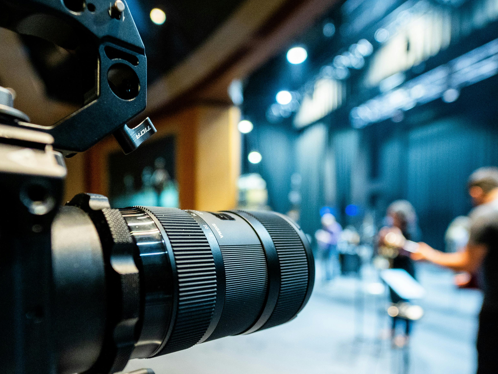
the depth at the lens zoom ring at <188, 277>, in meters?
Looks like 0.238 m.
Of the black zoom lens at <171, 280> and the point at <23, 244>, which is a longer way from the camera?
Looks like the black zoom lens at <171, 280>.
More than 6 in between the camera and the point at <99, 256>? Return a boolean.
true
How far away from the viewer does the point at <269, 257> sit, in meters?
Close to 0.276 m.
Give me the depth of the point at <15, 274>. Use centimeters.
That's 17.5 cm.
